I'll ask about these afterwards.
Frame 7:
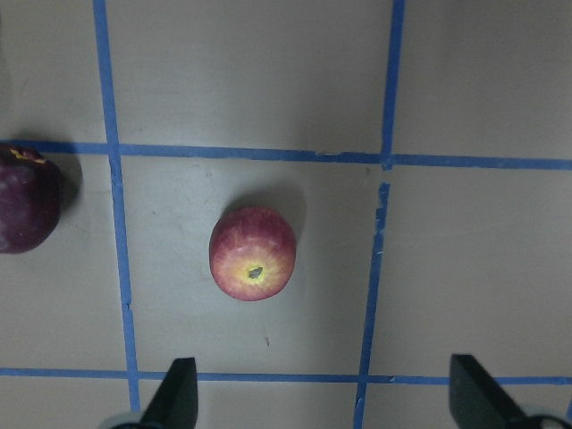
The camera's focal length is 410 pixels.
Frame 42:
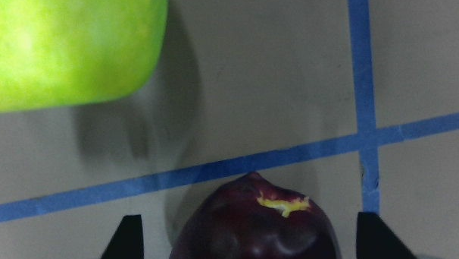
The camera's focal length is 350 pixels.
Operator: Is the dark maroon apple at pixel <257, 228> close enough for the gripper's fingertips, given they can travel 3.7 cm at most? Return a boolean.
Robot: True
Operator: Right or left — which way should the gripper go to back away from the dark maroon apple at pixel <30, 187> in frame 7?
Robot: Right.
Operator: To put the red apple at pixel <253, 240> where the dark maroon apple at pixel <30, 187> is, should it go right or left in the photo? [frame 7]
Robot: Left.
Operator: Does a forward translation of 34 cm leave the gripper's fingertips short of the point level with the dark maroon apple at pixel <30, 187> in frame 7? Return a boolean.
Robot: False
